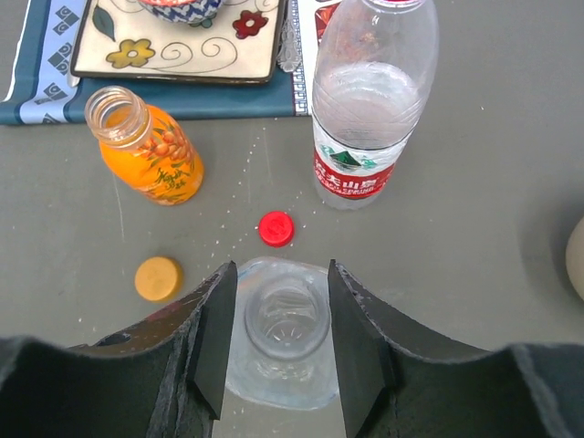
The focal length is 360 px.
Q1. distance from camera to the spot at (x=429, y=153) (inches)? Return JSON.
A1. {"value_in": 13}

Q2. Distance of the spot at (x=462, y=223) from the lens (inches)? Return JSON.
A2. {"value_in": 13}

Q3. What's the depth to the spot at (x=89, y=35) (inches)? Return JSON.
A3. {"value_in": 15}

